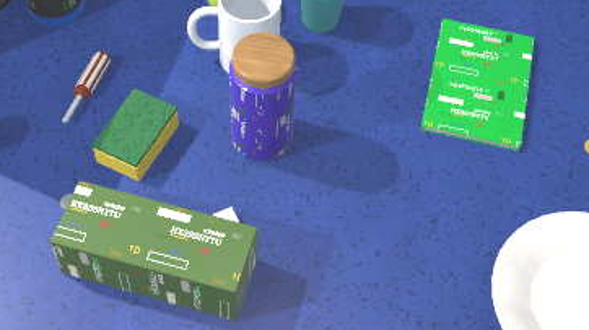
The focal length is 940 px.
Operator: Need the farther of the screwdriver at (88, 80) and the box at (157, 249) from the camera.
Options: the screwdriver | the box
Robot: the screwdriver
Operator: What's the depth to the point at (544, 278)?
Options: 101.0 cm | 360.8 cm | 190.9 cm
Robot: 101.0 cm
Operator: distance from camera to the sponge at (135, 134)?
Options: 30.6 cm | 104.7 cm | 56.6 cm
Robot: 104.7 cm
Operator: Please compute the straight-line distance between the screwdriver at (88, 80) and the sponge at (135, 134).
Options: 5.4 cm | 22.2 cm | 10.9 cm
Robot: 10.9 cm
